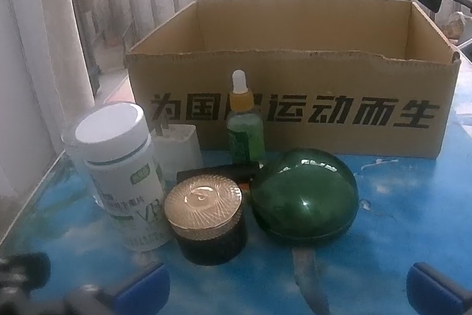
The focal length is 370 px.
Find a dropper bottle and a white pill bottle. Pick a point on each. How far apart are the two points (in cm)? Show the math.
Dropper bottle: pixel (244, 120), depth ≈ 32.5 cm
White pill bottle: pixel (114, 138), depth ≈ 22.1 cm
Difference in the image plane ≈ 7.8 cm
Depth difference = 32.5 - 22.1 = 10.4 cm
Straight-line distance = √(difference in the image plane² + depth difference²) = √(7.8² + 10.4²) = 13.0 cm
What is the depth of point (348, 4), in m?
0.473
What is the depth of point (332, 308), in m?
0.245
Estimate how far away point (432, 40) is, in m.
0.365
